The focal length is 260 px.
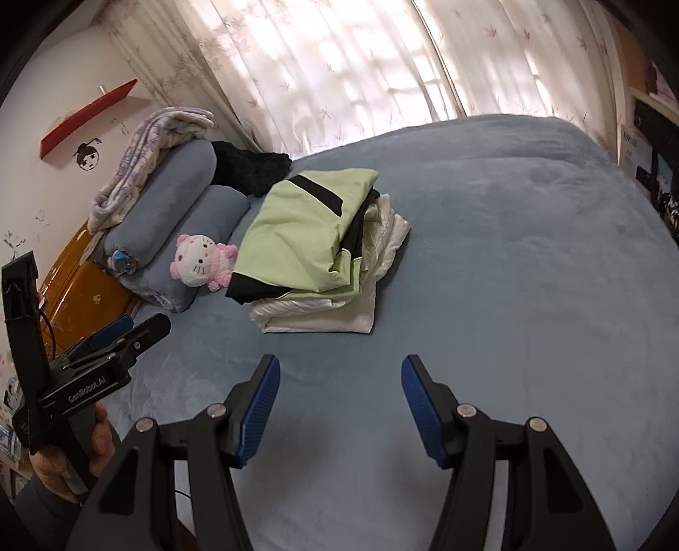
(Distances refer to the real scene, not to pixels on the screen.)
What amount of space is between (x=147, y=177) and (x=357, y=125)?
95.1 cm

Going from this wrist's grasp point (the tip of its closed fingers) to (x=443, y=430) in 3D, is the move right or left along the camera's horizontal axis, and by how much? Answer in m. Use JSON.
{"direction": "right", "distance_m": 0.032}

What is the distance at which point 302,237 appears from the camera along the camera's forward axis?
1.397 ft

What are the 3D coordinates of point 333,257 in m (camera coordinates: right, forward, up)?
(-0.010, 0.369, 0.048)

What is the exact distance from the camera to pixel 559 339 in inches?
11.24

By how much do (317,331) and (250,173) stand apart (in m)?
0.951

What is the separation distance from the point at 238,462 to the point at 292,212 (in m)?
0.477

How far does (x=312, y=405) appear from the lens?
1.326 feet

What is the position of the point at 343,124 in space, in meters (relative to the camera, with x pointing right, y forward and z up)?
(0.014, 1.062, 0.801)

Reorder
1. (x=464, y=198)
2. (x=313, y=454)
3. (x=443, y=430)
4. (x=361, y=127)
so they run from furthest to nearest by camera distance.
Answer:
(x=361, y=127)
(x=464, y=198)
(x=313, y=454)
(x=443, y=430)

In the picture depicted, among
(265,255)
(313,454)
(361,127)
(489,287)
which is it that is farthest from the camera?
(361,127)

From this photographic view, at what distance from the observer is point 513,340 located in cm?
32.6

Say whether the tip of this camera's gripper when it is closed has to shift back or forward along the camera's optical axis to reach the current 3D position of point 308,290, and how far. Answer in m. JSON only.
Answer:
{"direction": "forward", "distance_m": 0.267}

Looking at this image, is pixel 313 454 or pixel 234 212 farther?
pixel 234 212

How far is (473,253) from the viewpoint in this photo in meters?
0.452

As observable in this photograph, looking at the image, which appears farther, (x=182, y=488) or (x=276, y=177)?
(x=276, y=177)

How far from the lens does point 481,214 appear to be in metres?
0.496

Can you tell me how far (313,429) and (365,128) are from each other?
1.228 m

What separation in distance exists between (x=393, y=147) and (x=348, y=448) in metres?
0.976

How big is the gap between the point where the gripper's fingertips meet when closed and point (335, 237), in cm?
27.7

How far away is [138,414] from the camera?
554 mm

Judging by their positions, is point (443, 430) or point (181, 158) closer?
point (443, 430)

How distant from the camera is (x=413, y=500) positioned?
246mm

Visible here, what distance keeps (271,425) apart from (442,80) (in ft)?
4.282

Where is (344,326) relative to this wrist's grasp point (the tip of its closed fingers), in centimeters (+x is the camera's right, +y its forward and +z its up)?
(0.6, 33.0, -2.5)

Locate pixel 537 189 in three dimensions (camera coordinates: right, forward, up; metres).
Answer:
(0.476, 0.458, 0.247)

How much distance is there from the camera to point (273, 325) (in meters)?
0.543
